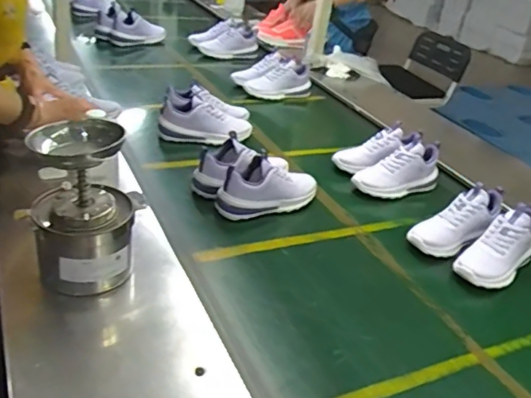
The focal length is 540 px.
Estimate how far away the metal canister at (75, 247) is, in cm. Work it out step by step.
Endpoints: (91, 184), (91, 295)
Physical size ≈ 16.6 cm
Apparent size = 295 - 184 = 111 px
Depth = focal length · physical size / apparent size = 540 · 16.6 / 111 = 80.8 cm
